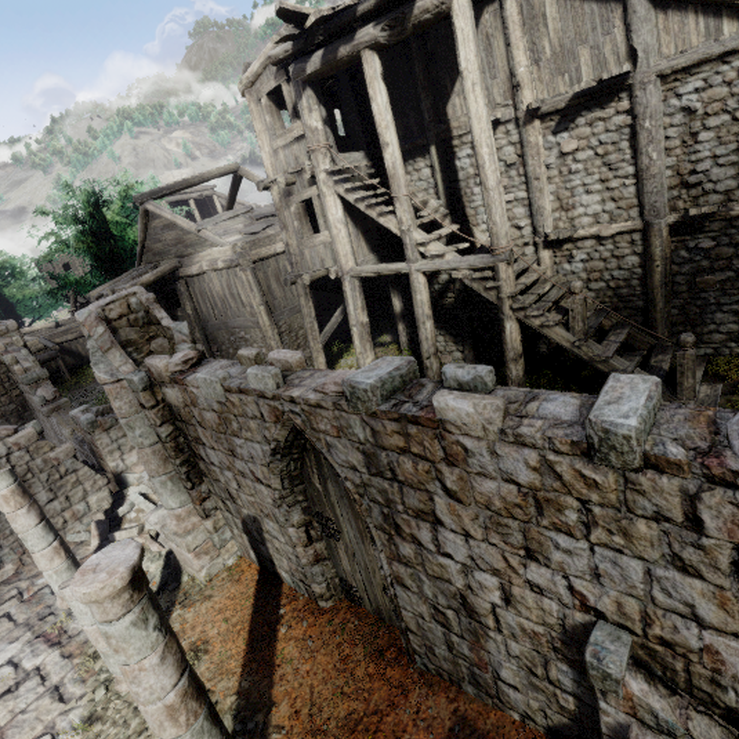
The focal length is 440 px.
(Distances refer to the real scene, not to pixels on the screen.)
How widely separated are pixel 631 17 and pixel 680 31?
91 centimetres

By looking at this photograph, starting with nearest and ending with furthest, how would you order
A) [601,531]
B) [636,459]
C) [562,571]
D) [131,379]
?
[636,459], [601,531], [562,571], [131,379]

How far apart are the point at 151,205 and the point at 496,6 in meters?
14.7

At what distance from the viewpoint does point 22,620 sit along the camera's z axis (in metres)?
10.1

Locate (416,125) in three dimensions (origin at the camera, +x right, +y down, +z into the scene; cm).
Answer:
(128, -658, 1161)

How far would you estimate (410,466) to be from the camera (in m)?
4.64

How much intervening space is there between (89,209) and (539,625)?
106 feet

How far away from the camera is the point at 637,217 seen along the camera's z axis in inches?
365

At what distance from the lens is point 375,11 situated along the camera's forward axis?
880cm

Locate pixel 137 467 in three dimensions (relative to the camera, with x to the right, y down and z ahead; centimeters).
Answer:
(-650, 274, 1292)

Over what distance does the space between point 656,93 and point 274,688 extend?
12.4 meters

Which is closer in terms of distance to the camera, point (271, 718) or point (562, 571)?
point (562, 571)

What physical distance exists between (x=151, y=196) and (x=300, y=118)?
10028 millimetres

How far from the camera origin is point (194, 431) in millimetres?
8122

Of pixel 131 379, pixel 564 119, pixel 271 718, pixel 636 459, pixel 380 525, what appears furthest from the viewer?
pixel 564 119

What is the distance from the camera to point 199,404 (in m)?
7.42

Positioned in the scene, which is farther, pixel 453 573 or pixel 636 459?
pixel 453 573

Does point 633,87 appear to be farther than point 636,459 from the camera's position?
Yes

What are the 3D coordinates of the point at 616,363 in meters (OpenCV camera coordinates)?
(5.06, -0.12, 8.77)

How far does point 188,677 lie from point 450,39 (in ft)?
42.1

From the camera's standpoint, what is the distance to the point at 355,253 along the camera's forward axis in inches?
491

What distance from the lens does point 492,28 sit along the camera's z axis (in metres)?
9.55

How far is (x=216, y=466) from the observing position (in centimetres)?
819
